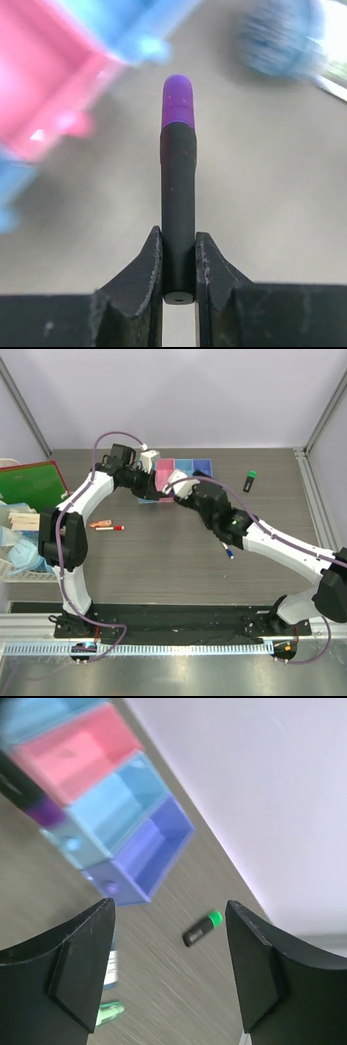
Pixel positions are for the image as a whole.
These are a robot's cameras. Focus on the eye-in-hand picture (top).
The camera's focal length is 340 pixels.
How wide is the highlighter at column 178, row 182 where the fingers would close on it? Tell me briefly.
The highlighter at column 178, row 182 has a width of 1.3 cm.

